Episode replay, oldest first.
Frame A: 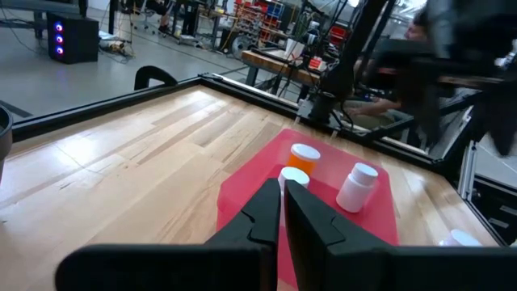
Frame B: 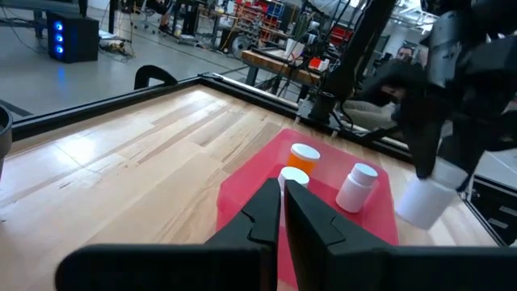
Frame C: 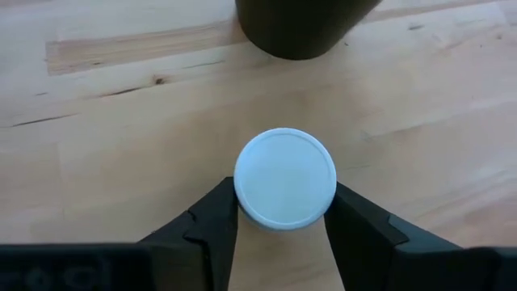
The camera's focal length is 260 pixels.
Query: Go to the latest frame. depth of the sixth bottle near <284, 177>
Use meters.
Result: 0.094
